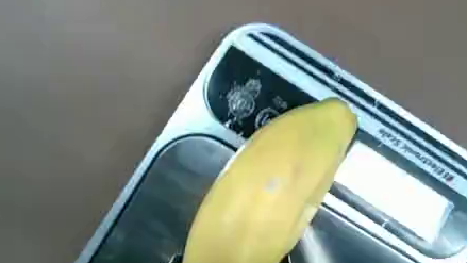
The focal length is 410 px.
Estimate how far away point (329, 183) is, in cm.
14.7
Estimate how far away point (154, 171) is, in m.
0.18
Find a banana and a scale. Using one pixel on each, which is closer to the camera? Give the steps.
Banana: pixel (264, 199), depth ≈ 13.3 cm
Scale: pixel (126, 231), depth ≈ 17.3 cm
Comparison: 13.3 < 17.3
Closer: banana
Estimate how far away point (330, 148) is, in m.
0.14
